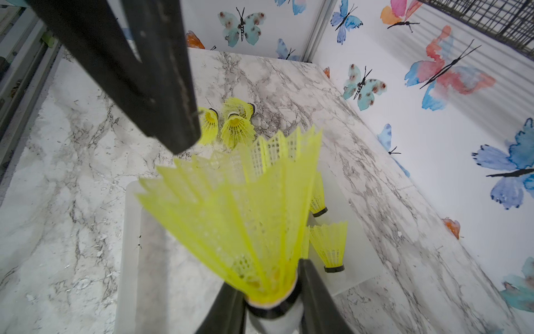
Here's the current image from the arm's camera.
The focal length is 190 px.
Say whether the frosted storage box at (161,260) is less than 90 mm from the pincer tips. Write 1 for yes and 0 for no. 0
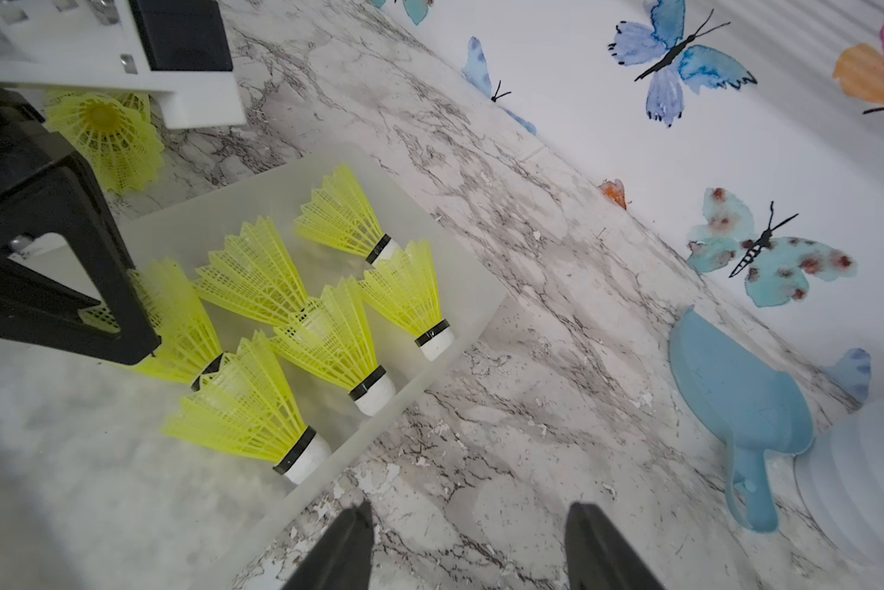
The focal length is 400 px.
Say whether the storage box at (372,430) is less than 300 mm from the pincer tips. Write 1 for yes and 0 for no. 1
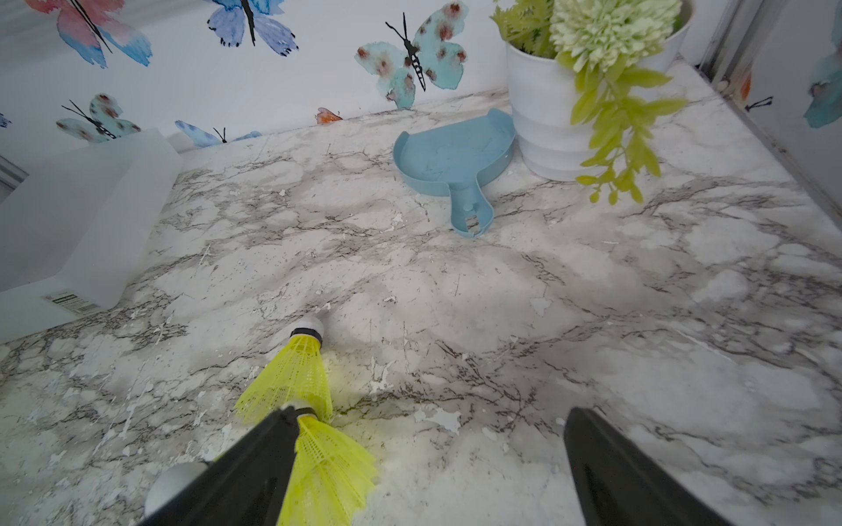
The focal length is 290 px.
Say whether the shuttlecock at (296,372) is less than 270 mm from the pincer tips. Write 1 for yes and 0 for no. 1
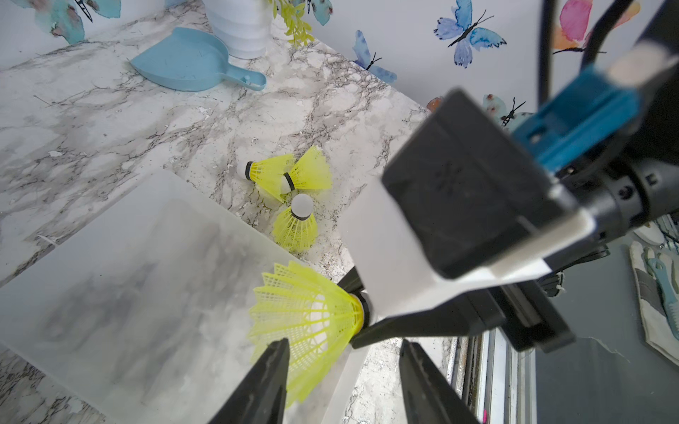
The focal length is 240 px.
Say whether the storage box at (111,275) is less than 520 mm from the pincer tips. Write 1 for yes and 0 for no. 1
